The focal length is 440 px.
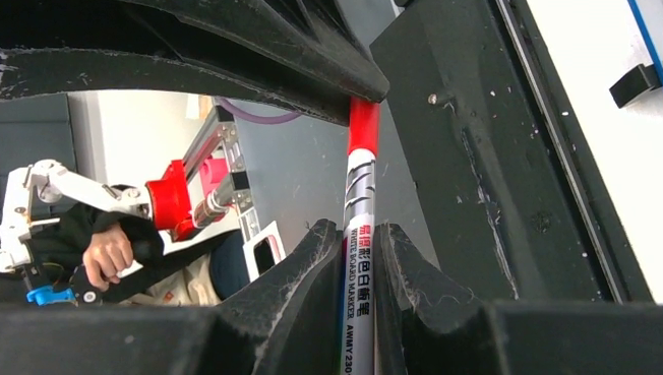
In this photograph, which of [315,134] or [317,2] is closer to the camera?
[317,2]

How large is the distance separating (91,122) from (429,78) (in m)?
2.254

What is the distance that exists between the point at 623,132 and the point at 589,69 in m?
0.044

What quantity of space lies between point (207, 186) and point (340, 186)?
0.425 m

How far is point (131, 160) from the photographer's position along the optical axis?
2216mm

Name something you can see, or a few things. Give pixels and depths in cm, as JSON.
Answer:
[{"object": "control handle", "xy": [86, 294], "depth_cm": 74.1}, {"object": "silver-white barrel", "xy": [358, 225], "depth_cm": 13.8}, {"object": "cap", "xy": [363, 128], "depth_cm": 16.4}, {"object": "black clip", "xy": [636, 84], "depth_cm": 20.7}]

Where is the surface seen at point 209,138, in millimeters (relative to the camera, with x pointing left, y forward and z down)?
(220, 823, -90)

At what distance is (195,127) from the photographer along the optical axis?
2.416m

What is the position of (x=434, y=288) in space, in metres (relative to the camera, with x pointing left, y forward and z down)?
(-0.020, 0.084, 0.019)

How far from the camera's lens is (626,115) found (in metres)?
0.241

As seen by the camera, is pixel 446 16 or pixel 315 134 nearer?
pixel 446 16

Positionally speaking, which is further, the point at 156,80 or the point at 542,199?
the point at 542,199

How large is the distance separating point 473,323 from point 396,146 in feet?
1.274

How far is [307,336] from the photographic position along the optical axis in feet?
0.208

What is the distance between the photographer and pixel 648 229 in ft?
0.786

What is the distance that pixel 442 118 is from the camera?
36.3 centimetres

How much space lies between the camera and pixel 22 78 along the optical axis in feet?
0.390

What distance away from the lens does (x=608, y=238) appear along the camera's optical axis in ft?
0.854
